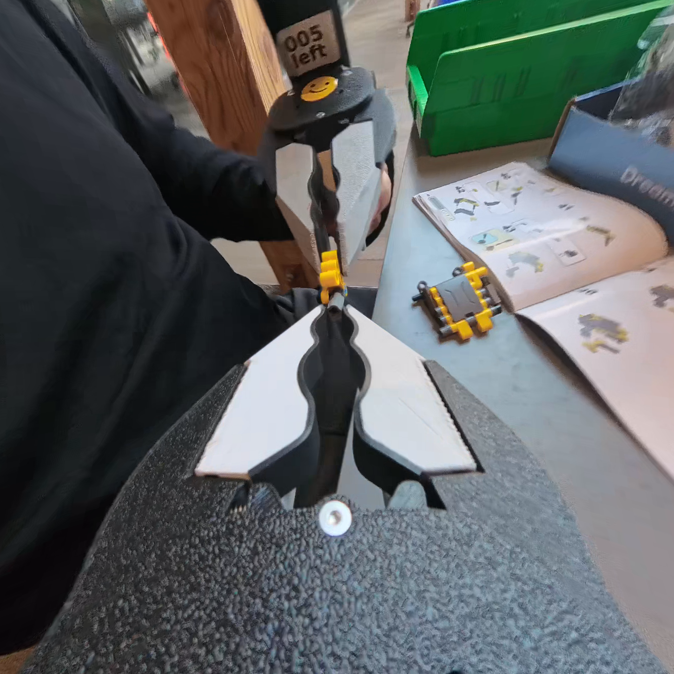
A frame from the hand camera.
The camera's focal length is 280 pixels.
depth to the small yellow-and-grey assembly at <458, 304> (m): 0.217
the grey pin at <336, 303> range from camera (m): 0.138
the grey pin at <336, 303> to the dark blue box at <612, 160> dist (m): 0.301
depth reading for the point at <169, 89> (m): 3.343
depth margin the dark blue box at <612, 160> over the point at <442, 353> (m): 0.033
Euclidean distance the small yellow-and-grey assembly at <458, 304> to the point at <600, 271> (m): 0.116
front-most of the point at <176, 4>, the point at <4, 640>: point at <4, 640>
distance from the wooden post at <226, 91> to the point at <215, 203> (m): 0.512
